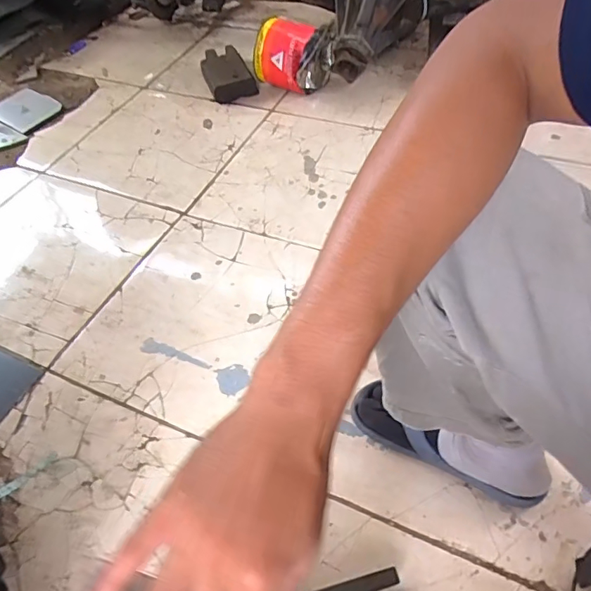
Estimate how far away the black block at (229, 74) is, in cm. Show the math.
Edge pixels: (207, 49), (234, 101)
Physical span: about 15.6 cm
Span in pixels = sqrt((234 - 207)^2 + (101 - 49)^2) = 59 px
Focal length: about 490 px
Distance from the camera = focal length * physical span / span in pixels = 490 * 15.6 / 59 = 129.6 cm
